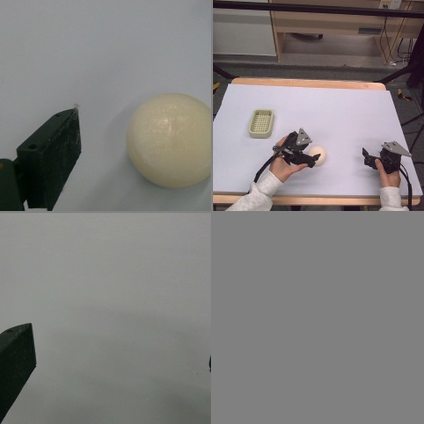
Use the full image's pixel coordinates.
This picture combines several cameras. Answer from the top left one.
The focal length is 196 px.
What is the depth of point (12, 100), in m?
0.187
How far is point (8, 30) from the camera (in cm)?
23.8
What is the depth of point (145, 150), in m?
0.126
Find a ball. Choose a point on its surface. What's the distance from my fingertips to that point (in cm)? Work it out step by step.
Where the fingertips would meet: at (150, 121), depth ~ 11.4 cm
Ball: at (176, 139), depth ~ 12.7 cm
Forward = object depth - fingertip depth = 12.7 - 11.4 = 1.3 cm
Right of the fingertips ~ 1.8 cm
Down from the fingertips ~ 1.3 cm
Straight-line distance = sqrt(forward**2 + right**2 + down**2) = sqrt(1.3**2 + 1.8**2 + 1.3**2) = 2.6 cm
